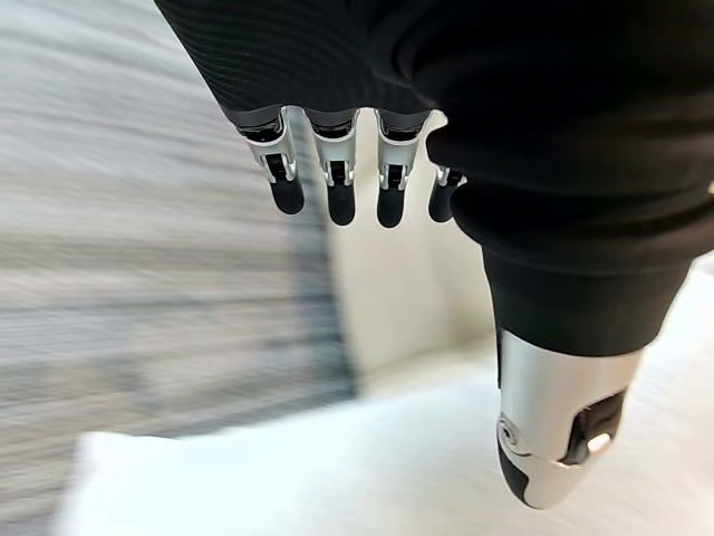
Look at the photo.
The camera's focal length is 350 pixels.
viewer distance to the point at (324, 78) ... 8 cm
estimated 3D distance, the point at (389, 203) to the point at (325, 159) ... 4 cm
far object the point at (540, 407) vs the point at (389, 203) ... the point at (389, 203)
